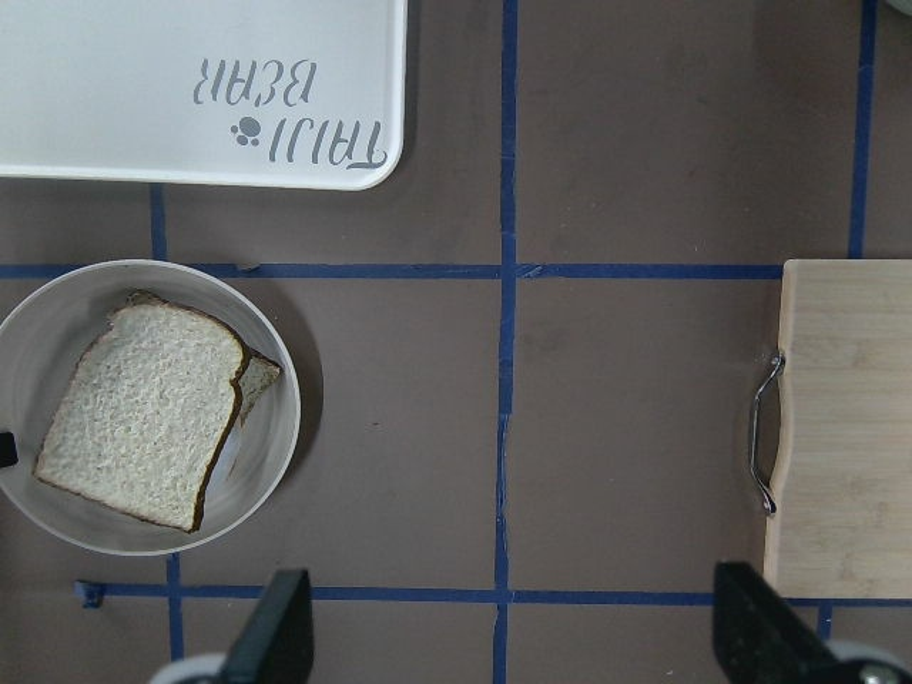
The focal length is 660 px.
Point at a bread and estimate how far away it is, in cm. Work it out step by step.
Location: (160, 391)
Opposite edges: (106, 505), (206, 315)
Size in pixels = sqrt((206 - 106)^2 + (505 - 315)^2) = 215 px
Real size: about 14.9 cm
Depth = focal length * real size / size in pixels = 660 * 14.9 / 215 = 45.7 cm
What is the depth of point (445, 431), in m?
0.473
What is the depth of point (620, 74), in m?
0.442
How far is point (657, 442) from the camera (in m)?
0.470
